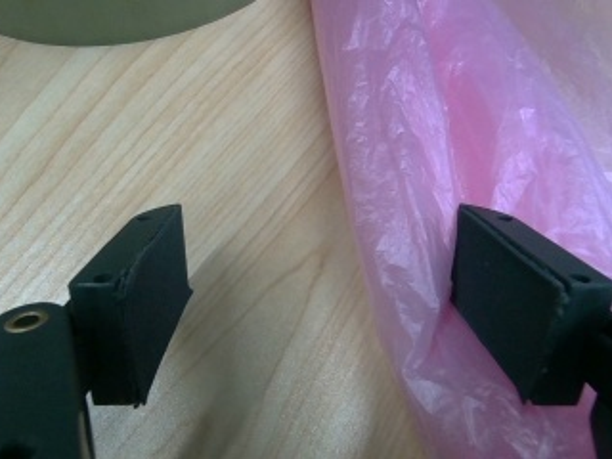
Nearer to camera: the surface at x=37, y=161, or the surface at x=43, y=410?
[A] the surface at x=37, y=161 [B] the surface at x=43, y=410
[B] the surface at x=43, y=410
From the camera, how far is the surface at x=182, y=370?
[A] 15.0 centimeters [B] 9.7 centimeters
[B] 9.7 centimeters
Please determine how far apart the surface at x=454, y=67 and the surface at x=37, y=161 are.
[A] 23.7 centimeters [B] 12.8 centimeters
[B] 12.8 centimeters
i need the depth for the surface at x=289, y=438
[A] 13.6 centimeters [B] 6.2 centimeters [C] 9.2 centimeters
[C] 9.2 centimeters
